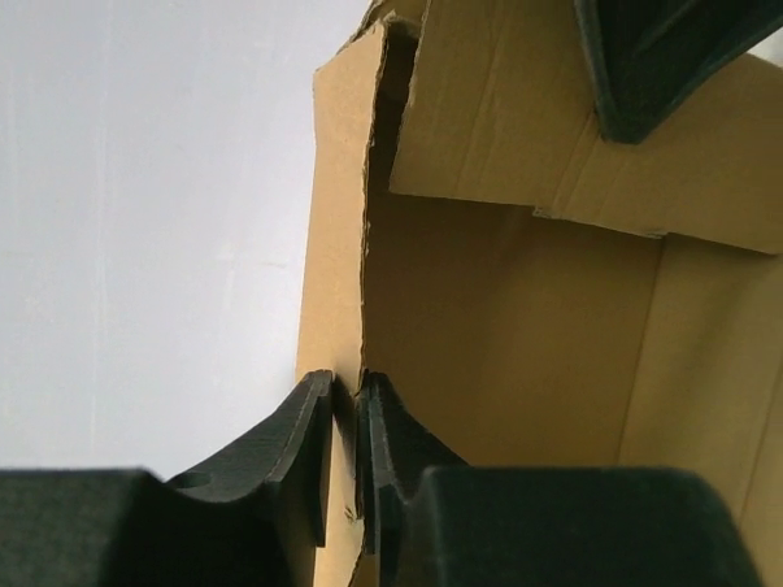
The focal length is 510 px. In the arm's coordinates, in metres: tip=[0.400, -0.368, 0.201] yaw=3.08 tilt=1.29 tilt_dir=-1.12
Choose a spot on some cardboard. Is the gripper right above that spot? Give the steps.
Cardboard: pixel (562, 340)
Where the gripper would land: (688, 380)
Offset right in the image ≈ -0.030 m
Offset up in the image ≈ 0.019 m
Image right, in the arm's axes = (cos(yaw), sin(yaw)) = (cos(3.08), sin(3.08)) = (-0.998, 0.062)
Image up, in the arm's axes = (-sin(yaw), cos(yaw)) = (-0.062, -0.998)
Move = offset right × image right + offset up × image up = -0.030 × (-0.998, 0.062) + 0.019 × (-0.062, -0.998) = (0.029, -0.021) m
Target = tip + move = (0.400, -0.368) + (0.029, -0.021) = (0.429, -0.389) m
Length of the move = √(0.029² + (-0.021)²) = 0.036 m
Lined up (within 0.02 m)? 0.036 ≥ 0.02, so no
